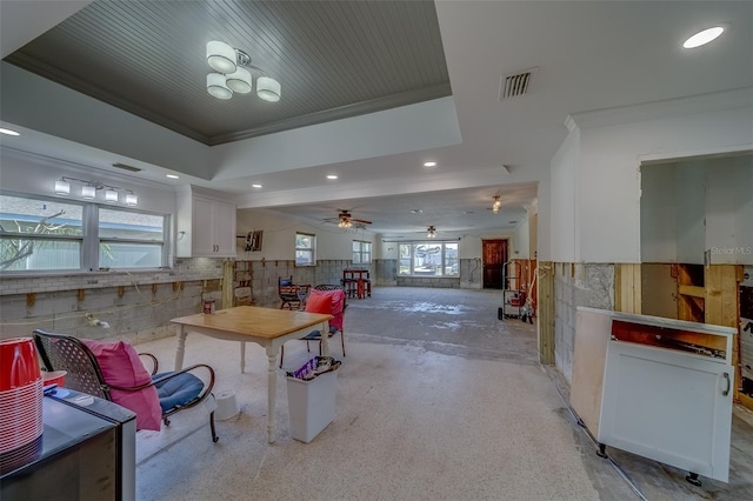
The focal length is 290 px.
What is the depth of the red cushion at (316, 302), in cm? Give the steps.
Endpoints: (305, 303), (331, 303)
Physical size ~ 31.3 cm
Size in the image = 331 - 305 = 26 px
Distance = focal length * physical size / size in the image = 290 * 31.3 / 26 = 349.1 cm
